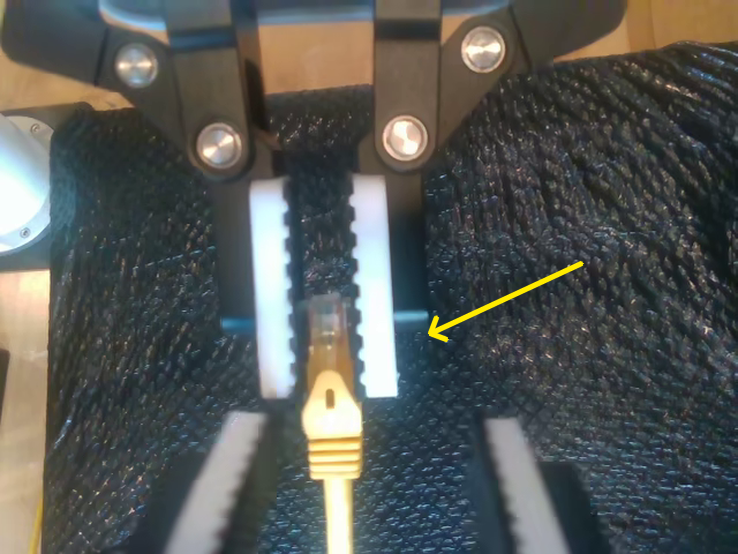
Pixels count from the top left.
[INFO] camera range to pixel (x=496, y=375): 45.0 centimeters.
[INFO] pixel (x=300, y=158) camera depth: 48.8 centimeters.
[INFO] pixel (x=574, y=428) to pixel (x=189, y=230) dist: 28.8 centimeters.
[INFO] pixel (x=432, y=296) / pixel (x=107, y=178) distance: 24.8 centimeters.
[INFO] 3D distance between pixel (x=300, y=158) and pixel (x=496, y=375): 19.8 centimeters.
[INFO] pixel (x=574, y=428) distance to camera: 43.9 centimeters.
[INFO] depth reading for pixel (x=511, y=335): 45.4 centimeters.
